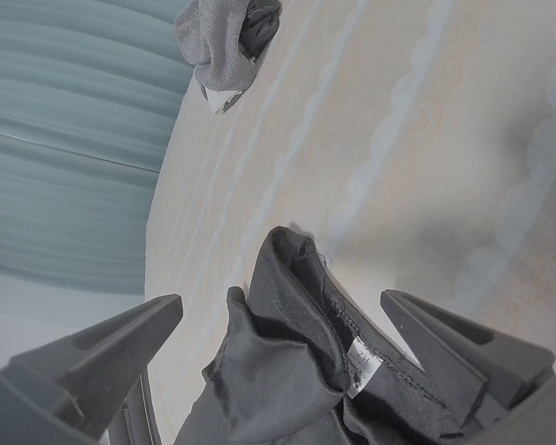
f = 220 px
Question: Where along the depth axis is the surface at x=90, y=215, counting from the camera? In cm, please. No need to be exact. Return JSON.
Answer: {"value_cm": 143}

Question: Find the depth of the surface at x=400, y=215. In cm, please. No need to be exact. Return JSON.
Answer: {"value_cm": 10}

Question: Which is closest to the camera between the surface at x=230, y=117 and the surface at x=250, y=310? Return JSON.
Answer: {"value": "surface at x=250, y=310"}

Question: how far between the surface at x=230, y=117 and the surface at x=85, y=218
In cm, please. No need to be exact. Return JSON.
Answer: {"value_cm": 187}

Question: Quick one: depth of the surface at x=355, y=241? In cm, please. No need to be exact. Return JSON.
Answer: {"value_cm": 12}

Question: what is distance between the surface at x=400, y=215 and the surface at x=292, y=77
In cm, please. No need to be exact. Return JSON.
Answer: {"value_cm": 17}

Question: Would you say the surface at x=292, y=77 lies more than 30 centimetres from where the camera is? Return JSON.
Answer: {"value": false}

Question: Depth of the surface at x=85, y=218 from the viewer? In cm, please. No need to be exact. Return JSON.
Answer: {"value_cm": 142}

